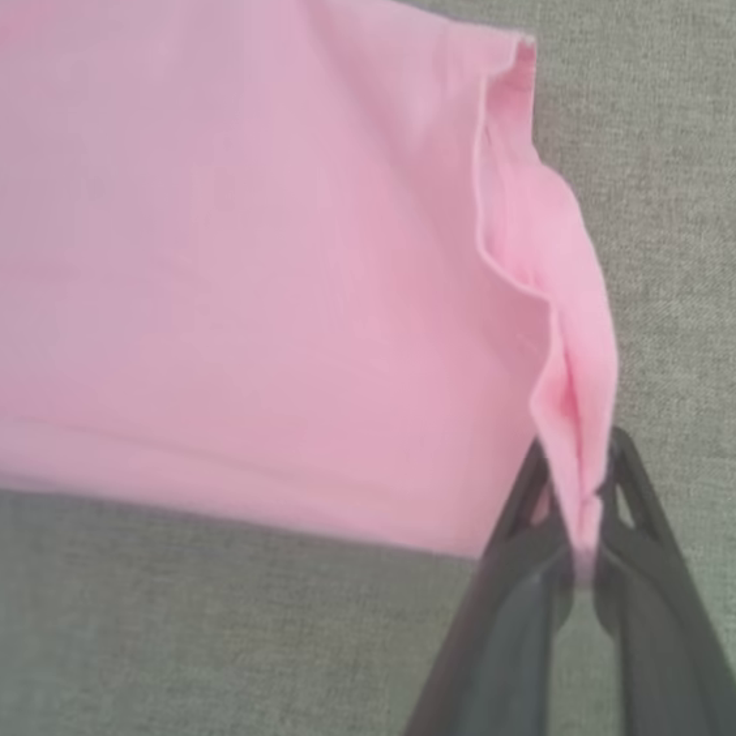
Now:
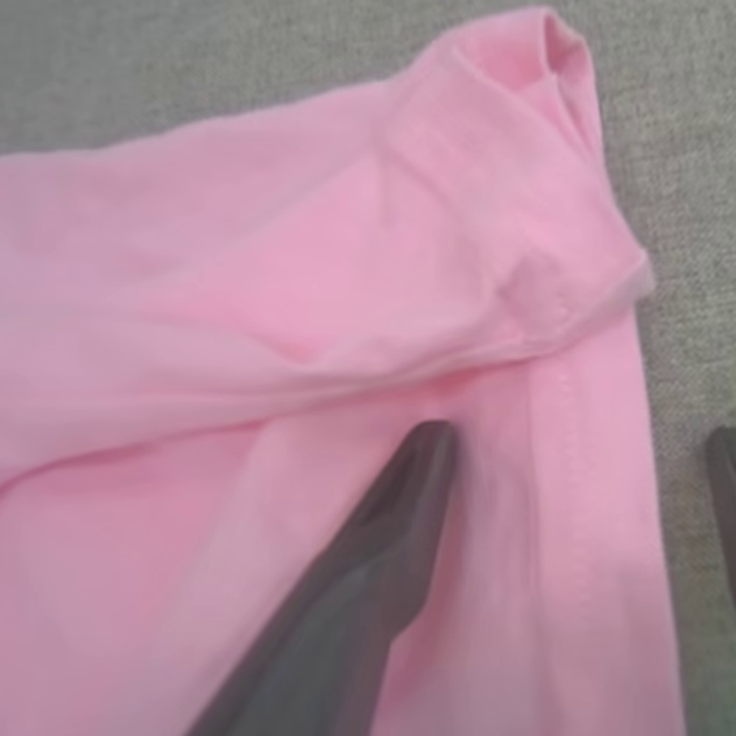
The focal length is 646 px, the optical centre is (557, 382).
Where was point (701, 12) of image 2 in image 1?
[680, 396]
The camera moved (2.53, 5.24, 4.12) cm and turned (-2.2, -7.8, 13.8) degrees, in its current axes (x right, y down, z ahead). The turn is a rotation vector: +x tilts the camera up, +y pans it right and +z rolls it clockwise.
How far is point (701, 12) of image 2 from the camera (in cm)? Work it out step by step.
Same point in image 1: (680, 396)
Lens distortion: small
Corrected for the turn = (680, 396) rotated by (2.2, 7.8, -13.8) degrees = (770, 330)
Shift in y = 330 - 12 = 318 px
Pixels from centre = 330 - 382 = -52 px
Depth = (focal length * move down - pixels from centre * move ahead) / shift = (646 * 5.24 - (-52) * 4.12) / 318 = (3385.04 - (-214.24)) / 318 = 3599.28 / 318 = 11.3 cm
